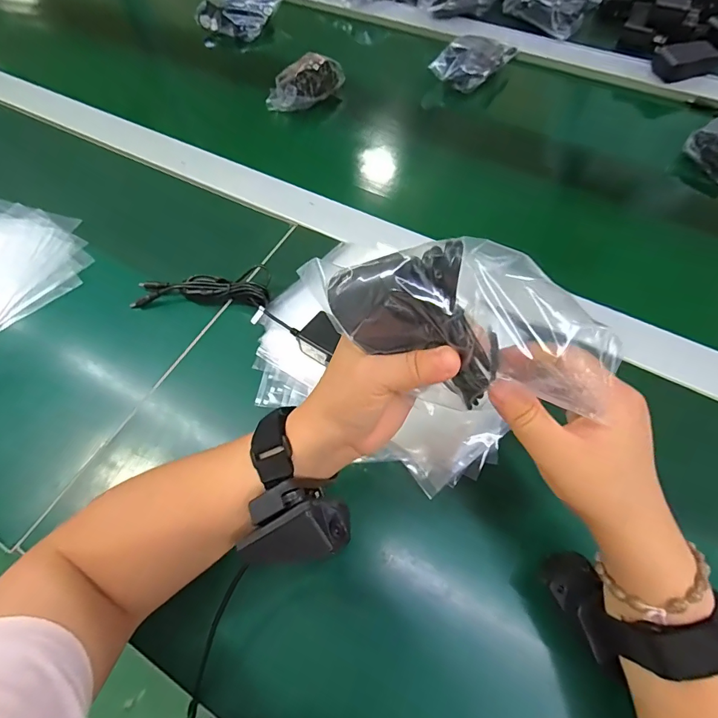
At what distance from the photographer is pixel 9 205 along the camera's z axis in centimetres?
52.4

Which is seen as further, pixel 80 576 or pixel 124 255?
pixel 124 255

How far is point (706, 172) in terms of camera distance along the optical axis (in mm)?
520

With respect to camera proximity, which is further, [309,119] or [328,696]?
[309,119]

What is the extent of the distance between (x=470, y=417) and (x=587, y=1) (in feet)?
2.332

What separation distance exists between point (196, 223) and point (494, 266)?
0.492 m

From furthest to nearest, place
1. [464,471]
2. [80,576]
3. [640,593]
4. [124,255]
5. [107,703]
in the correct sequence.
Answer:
[107,703]
[124,255]
[464,471]
[80,576]
[640,593]

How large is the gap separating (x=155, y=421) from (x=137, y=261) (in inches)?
9.67

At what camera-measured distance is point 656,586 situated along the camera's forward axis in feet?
0.700

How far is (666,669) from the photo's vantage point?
0.212m

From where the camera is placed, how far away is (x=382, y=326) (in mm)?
227

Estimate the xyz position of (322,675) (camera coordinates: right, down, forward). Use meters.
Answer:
(-0.025, 0.213, 0.288)

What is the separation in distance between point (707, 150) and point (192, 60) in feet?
3.740

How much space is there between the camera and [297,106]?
0.595 meters

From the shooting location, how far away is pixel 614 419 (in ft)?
0.702

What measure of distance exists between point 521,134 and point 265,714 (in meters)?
1.350

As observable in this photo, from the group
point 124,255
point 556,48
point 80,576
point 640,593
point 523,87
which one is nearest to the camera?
point 640,593

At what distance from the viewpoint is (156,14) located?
1008 millimetres

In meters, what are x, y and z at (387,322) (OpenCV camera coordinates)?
(0.015, -0.019, 0.225)

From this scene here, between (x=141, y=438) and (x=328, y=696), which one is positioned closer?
(x=328, y=696)

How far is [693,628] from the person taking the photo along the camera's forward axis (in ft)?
0.675

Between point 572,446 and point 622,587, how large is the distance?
0.083 m

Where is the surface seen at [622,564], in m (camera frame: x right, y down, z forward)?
(0.138, 0.107, 0.223)
